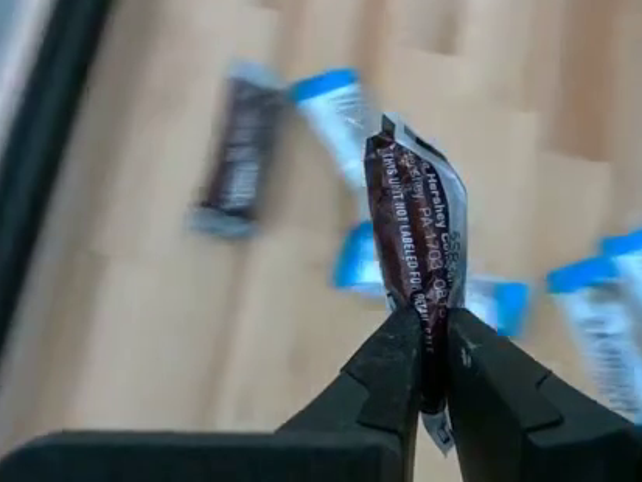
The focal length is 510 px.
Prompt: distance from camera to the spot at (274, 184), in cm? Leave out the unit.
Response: 25.7

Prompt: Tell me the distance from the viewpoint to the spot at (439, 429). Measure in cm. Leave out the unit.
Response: 9.8

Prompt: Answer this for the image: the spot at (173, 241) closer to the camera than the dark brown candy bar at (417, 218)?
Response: No.

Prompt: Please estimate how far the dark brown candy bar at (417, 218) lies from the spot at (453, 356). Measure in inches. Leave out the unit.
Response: 1.3

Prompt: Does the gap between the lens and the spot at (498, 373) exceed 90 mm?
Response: No.

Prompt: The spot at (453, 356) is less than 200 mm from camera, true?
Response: Yes.

